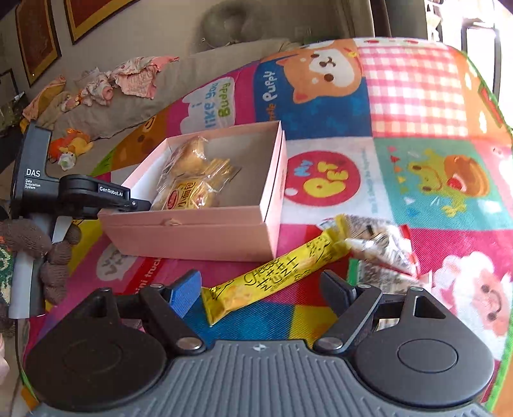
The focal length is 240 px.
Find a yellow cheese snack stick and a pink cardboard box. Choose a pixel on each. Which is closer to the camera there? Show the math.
Yellow cheese snack stick: pixel (223, 299), depth ≈ 18.5 cm
Pink cardboard box: pixel (241, 229), depth ≈ 20.6 cm
Compare the depths: 18.5 < 20.6
Closer: yellow cheese snack stick
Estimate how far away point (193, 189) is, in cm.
25.9
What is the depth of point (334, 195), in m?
0.288
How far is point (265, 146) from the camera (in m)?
0.353
